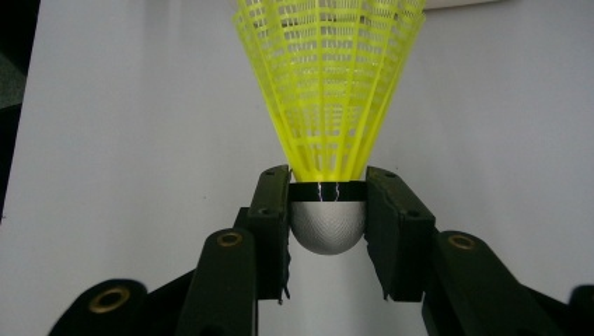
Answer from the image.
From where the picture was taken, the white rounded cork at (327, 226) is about 81 millimetres away.
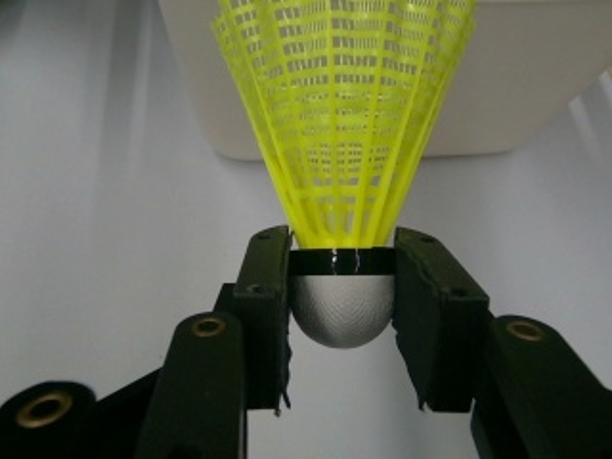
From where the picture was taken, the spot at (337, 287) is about 83 millimetres away.
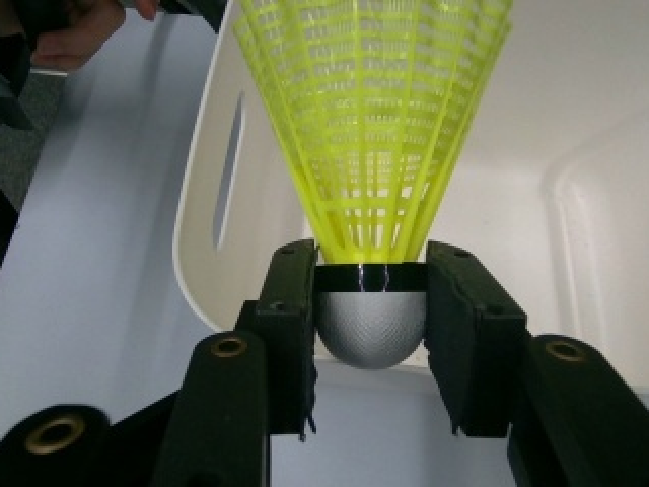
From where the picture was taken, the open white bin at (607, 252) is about 290 millimetres away.
